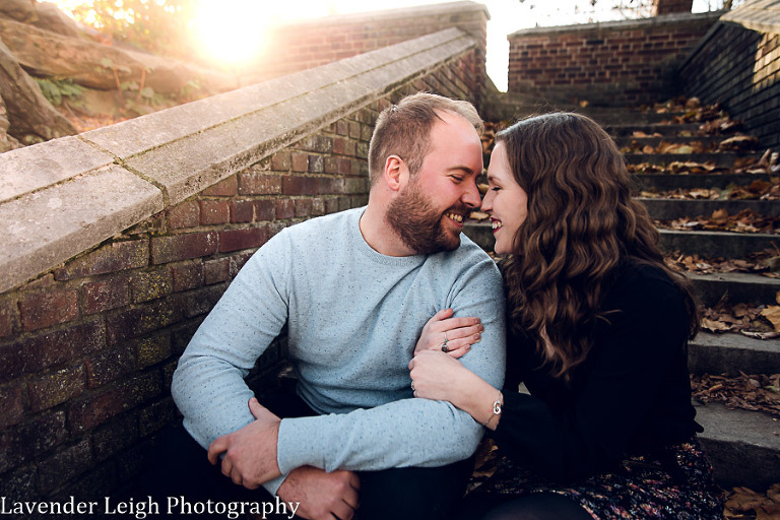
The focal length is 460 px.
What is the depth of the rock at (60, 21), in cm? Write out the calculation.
Edges: (32, 2), (81, 37)
True size ≈ 46.6 cm
Size in pixels = √((81 − 32)² + (37 − 2)²) = 60 px
Depth = focal length × true size ÷ size in pixels = 460 × 46.6 ÷ 60 = 357.3 cm
